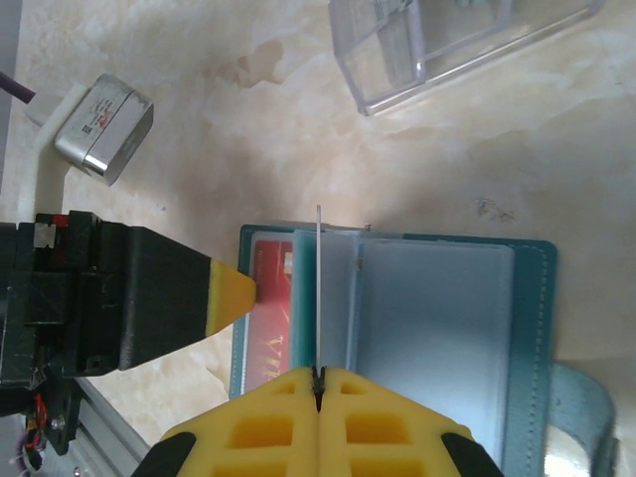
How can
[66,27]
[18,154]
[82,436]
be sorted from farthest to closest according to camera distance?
1. [18,154]
2. [66,27]
3. [82,436]

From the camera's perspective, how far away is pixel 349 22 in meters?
0.19

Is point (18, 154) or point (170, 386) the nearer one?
point (170, 386)

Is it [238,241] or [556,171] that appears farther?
[238,241]

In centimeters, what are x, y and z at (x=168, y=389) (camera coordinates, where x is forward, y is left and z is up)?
(28.0, 10.8, -10.5)

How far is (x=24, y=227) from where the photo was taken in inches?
5.64

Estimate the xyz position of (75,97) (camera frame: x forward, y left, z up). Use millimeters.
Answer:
(168, 106, 63)

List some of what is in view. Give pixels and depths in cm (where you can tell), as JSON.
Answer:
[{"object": "holder", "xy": [542, 328], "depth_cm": 13.3}, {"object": "thin sheet", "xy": [318, 288]}]

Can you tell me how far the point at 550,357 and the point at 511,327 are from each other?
1.5 cm

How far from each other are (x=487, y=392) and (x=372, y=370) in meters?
0.05

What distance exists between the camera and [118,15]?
35.2cm

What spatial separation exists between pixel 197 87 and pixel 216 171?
66 mm

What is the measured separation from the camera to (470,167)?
155 millimetres

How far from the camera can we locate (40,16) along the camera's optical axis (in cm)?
48.5

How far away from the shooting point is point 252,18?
239mm

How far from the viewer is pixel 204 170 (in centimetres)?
26.3

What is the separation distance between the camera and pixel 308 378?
0.08 m

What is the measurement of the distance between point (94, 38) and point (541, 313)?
448 mm
